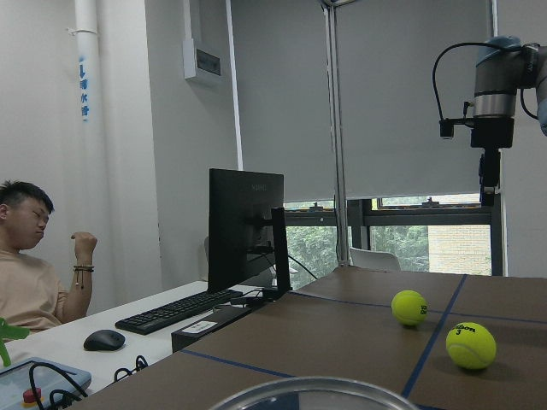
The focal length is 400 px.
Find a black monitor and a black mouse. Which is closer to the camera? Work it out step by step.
Black monitor: at (248, 234), depth ≈ 116.6 cm
Black mouse: at (105, 339), depth ≈ 102.4 cm
Compare the depths: 102.4 < 116.6
Closer to the camera: black mouse
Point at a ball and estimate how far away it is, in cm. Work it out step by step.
Position in the image: (470, 342)
Endpoints: (471, 322), (471, 368)
Apparent span = 368 − 322 = 46 px
Actual span ≈ 6.6 cm
Depth = focal length × actual span ÷ apparent span = 400 × 6.6 ÷ 46 = 57.4 cm
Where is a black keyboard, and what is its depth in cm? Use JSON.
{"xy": [147, 322], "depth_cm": 116.6}
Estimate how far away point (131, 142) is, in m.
2.337
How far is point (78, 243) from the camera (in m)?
1.398
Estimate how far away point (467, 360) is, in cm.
58.0
